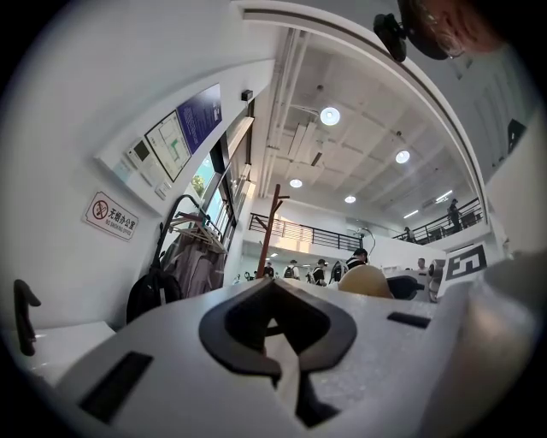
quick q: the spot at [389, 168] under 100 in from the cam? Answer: no
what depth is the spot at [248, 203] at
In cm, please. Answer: ~492.4 cm
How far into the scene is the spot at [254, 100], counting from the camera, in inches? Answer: ~94.5 in
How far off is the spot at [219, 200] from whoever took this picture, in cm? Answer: ~233.6 cm
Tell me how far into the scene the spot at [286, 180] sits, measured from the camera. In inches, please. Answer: ~221.7 in
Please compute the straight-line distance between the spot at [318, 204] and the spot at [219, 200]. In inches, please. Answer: ~184.2 in
